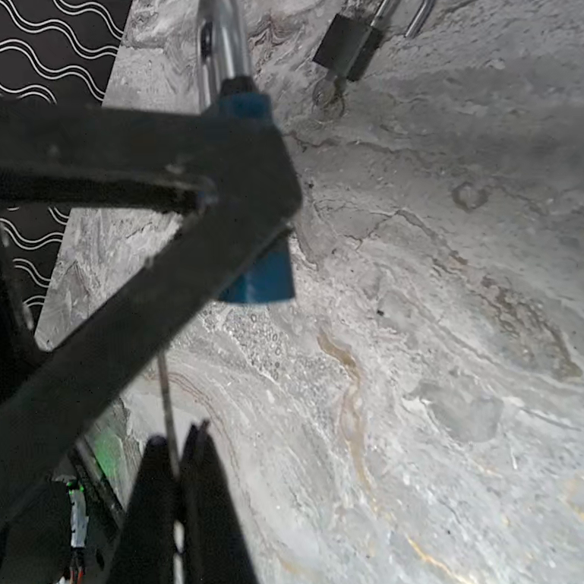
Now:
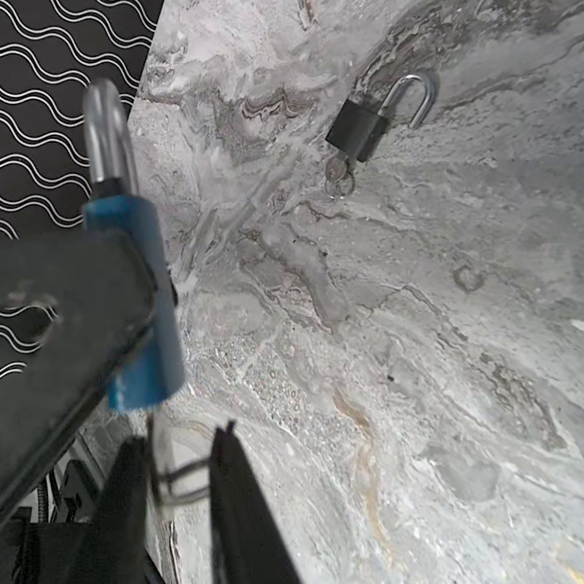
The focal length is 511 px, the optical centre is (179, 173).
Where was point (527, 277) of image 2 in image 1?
[538, 187]
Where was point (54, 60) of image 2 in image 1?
[33, 8]
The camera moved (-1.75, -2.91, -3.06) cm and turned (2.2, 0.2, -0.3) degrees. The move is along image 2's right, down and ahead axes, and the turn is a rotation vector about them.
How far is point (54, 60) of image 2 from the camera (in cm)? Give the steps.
Match in image 1: (33, 8)
Lens distortion: small, but non-square pixels can throw off triangulation
Estimated depth: about 67.2 cm
